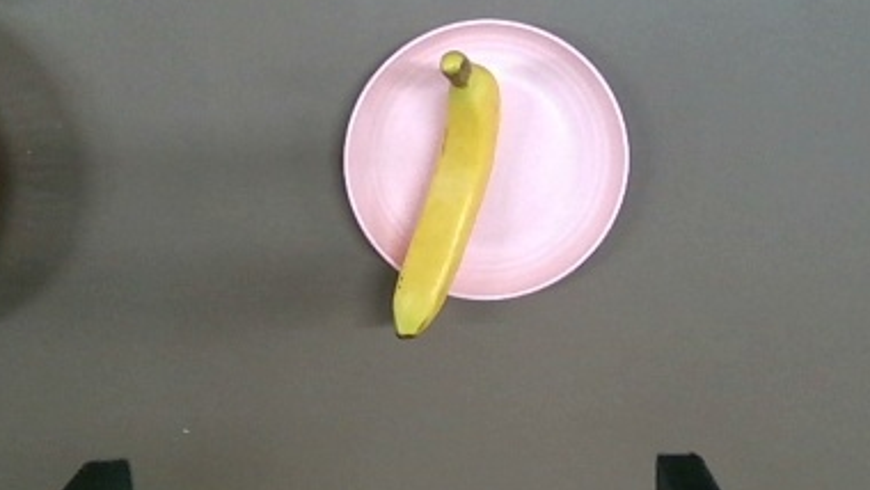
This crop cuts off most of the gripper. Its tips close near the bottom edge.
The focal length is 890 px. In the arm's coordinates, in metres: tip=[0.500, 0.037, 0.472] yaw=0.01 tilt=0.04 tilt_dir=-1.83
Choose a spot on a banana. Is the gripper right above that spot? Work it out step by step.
Banana: pixel (465, 159)
Where the gripper would land: (439, 133)
Error right in the image ≈ 0.018 m
Error up in the image ≈ -0.012 m
Image right, in the arm's axes = (cos(yaw), sin(yaw)) = (cos(0.01), sin(0.01)) = (1.000, 0.010)
Image up, in the arm's axes = (-sin(yaw), cos(yaw)) = (-0.010, 1.000)
Move = error right × image right + error up × image up = 0.018 × (1.000, 0.010) + (-0.012) × (-0.010, 1.000) = (0.018, -0.012) m
Target = tip + move = (0.500, 0.037) + (0.018, -0.012) = (0.518, 0.025) m
Length of the move = √(0.018² + (-0.012)²) = 0.022 m
Lined up (within 0.02 m)? 0.022 ≥ 0.02, so no
